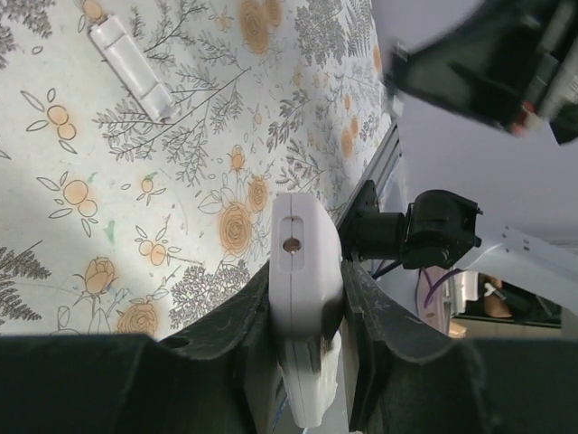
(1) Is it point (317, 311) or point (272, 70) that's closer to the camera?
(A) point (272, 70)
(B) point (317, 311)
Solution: (B) point (317, 311)
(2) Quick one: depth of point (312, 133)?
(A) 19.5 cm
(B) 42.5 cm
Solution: (B) 42.5 cm
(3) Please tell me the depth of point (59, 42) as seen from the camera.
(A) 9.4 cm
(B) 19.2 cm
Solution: (B) 19.2 cm
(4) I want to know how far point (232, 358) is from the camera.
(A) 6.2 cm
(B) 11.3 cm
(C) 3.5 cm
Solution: (A) 6.2 cm
